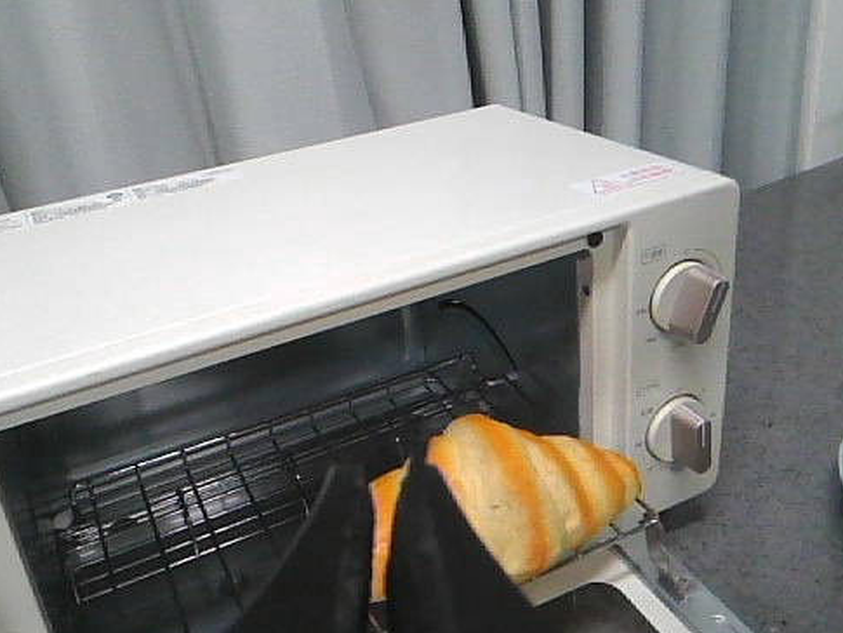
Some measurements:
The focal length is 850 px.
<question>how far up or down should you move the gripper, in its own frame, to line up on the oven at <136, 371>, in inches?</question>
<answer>2.4 in down</answer>
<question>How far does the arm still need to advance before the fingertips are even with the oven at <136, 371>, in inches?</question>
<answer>6.7 in</answer>
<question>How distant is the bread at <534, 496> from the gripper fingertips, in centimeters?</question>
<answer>23.5 cm</answer>
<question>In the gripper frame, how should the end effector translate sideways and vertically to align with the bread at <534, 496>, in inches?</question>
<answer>2.5 in to the right / 4.9 in down</answer>
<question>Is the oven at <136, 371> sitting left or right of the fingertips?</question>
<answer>left</answer>
